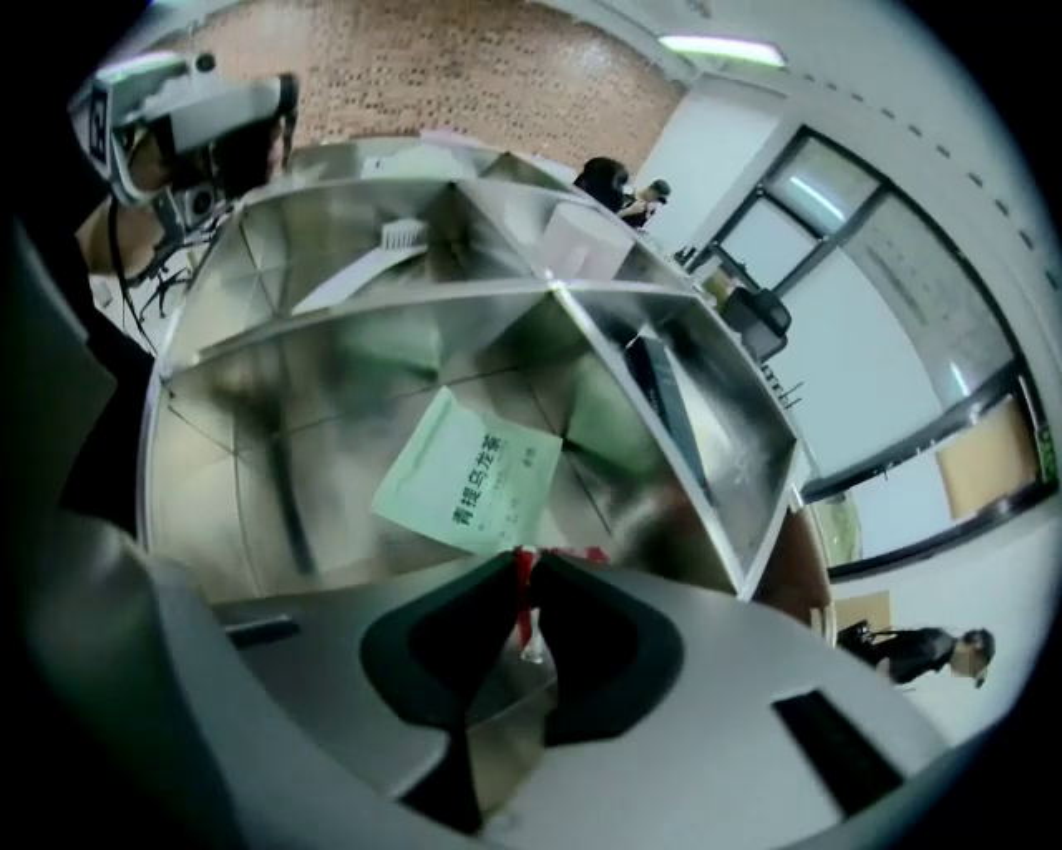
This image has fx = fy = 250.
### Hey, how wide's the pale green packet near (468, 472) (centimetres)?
9.0 cm

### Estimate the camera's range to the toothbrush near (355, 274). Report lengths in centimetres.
16.7 cm

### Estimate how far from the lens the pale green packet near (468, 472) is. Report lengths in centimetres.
14.0 cm

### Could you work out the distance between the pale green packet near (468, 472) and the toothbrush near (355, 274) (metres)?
0.191 m

